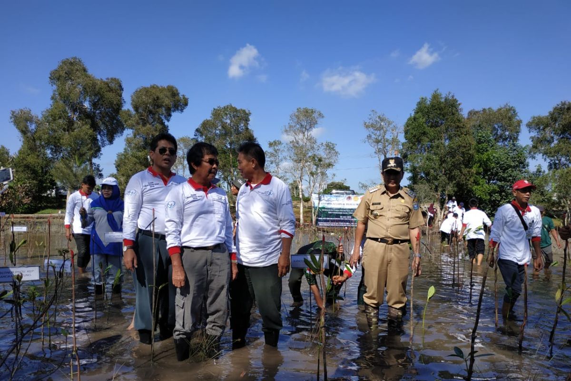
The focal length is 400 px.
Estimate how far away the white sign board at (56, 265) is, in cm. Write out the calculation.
Opposite edges: (44, 265), (70, 266)
Real size ~ 32.8 cm
Size in pixels = sqrt((70 - 44)**2 + (266 - 265)**2) = 26 px
Distance = focal length * real size / size in pixels = 400 * 32.8 / 26 = 504.6 cm
